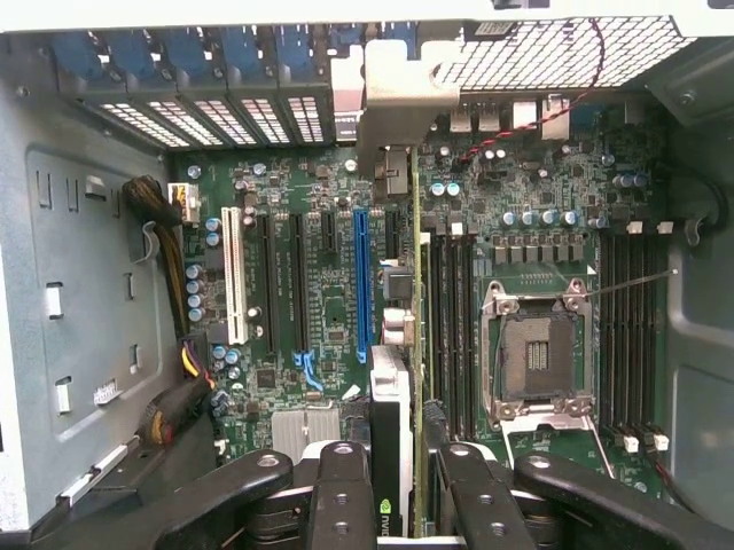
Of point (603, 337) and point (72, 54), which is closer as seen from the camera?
point (72, 54)

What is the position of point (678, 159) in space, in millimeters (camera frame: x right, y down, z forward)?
(203, -79, 290)

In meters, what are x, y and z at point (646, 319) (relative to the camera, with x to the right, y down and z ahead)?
(0.191, 0.026, 0.304)

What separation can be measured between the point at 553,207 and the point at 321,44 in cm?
19.2

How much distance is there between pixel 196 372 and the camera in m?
0.259

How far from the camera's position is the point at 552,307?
0.303m

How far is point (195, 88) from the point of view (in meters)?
0.182

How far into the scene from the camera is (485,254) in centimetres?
30.0

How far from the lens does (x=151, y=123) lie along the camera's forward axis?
8.79 inches

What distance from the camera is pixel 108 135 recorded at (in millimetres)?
220

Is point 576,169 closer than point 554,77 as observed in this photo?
No

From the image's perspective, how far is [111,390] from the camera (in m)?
0.214

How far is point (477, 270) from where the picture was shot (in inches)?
11.83

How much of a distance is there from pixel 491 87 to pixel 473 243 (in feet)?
0.301

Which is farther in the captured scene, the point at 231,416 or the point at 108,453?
the point at 231,416

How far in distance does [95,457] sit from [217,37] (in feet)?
0.606

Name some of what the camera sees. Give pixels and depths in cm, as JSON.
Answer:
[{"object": "gpu", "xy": [392, 391], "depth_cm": 13.2}, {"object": "green motherboard", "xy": [311, 298], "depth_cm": 29.8}]

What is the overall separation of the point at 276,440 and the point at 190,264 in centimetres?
12.9
